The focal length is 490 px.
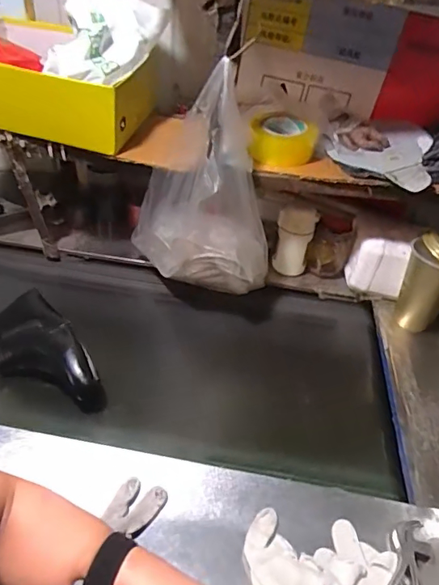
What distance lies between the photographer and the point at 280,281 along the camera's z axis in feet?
3.512

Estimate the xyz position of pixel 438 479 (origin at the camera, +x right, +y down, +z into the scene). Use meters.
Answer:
(0.314, 0.268, 0.696)

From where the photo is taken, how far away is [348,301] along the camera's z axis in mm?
1055

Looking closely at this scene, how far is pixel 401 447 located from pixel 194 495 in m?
0.327

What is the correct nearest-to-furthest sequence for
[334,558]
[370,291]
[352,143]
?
[334,558] < [352,143] < [370,291]

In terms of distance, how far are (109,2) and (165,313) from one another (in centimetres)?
56.0

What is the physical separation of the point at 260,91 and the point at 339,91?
6.61 inches

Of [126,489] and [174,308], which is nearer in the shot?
[126,489]

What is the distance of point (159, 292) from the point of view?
1.022 metres

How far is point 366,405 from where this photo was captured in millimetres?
796

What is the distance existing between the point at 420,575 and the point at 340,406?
0.871 ft

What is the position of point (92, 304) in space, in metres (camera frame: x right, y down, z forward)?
(-0.261, 0.025, 0.997)

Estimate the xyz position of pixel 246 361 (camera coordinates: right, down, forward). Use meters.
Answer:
(0.049, 0.124, 0.874)

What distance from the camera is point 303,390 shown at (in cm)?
81.9

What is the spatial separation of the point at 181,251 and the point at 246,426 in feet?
1.109

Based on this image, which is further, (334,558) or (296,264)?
(296,264)

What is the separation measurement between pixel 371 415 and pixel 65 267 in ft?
2.274

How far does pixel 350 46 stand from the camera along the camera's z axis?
100.1cm

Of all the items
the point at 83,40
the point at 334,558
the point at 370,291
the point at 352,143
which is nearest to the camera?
the point at 334,558

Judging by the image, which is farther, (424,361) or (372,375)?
(424,361)

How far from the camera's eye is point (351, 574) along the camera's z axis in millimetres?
557

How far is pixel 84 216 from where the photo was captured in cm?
112.9

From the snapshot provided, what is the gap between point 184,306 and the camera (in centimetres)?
99.9
